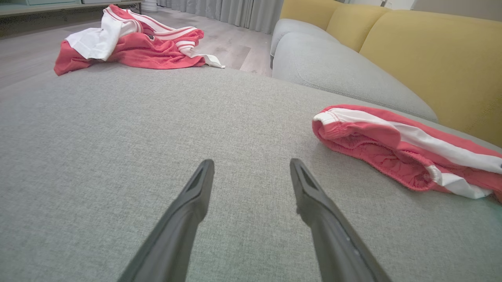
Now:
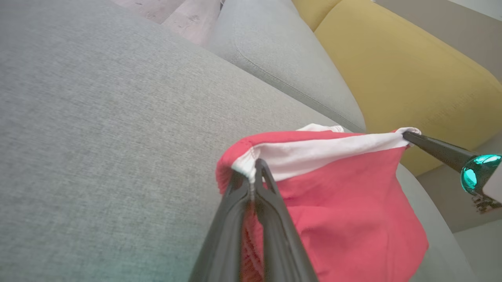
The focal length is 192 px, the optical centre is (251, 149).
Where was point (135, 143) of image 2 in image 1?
[287, 118]
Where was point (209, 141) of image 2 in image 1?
hidden
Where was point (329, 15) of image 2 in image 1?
[370, 34]
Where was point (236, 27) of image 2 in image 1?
[297, 66]
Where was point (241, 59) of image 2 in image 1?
[308, 85]
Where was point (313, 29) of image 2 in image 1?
[358, 50]
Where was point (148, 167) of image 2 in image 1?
[297, 126]
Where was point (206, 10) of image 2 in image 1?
[260, 64]
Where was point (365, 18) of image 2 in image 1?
[407, 26]
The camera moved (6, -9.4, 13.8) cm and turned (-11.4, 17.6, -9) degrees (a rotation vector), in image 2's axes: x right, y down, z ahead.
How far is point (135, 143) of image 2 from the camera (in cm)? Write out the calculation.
Same point in image 1: (287, 118)
Lens distortion: small
With the camera's turn undone = (287, 118) rotated by (11.4, -17.6, 9) degrees = (236, 79)
Shift in x = 236 - 135 = 101 px
Pixels from centre = 236 - 251 = -15 px
Depth = (focal length × move right - pixels from centre × move ahead) / shift = (192 × 6 - (-15) × 13.8) / 101 = (1152 - (-207)) / 101 = 1359 / 101 = 13.5 cm
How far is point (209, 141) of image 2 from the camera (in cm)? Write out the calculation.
Same point in image 1: hidden, so can't triangulate
Estimated depth ≈ 16.7 cm
